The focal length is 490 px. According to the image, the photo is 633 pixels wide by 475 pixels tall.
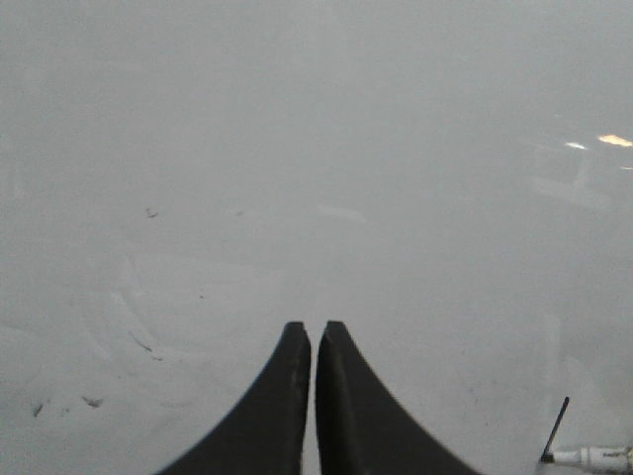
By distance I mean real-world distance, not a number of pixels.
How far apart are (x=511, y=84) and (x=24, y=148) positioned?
19.3 cm

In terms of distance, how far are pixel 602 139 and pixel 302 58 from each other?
0.525 feet

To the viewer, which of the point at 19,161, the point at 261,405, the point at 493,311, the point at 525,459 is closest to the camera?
the point at 261,405

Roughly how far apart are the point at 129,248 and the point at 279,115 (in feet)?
0.238

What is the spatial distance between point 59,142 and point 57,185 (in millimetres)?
14

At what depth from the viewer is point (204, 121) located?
0.174 m

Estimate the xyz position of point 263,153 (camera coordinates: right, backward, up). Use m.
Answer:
(-0.020, -0.184, 0.024)

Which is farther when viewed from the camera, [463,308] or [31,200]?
[463,308]

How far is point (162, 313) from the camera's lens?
0.181 meters

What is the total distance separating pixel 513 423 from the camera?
0.257 metres

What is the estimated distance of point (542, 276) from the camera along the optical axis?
244 mm

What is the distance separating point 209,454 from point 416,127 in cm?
16.6

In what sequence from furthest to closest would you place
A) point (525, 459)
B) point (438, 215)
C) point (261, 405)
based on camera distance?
1. point (525, 459)
2. point (438, 215)
3. point (261, 405)

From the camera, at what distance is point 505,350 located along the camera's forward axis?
245 millimetres

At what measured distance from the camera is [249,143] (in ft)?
0.594

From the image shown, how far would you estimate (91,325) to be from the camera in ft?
0.568

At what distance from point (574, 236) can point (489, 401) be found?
9.3cm

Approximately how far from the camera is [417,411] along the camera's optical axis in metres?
0.234

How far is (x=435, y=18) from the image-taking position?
0.201 m

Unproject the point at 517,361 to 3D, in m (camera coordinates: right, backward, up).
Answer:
(0.102, -0.249, -0.073)

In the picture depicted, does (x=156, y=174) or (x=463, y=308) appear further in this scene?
(x=463, y=308)

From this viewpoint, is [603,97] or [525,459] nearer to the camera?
[603,97]

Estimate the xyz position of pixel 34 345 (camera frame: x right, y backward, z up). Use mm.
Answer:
(-96, -168, -44)
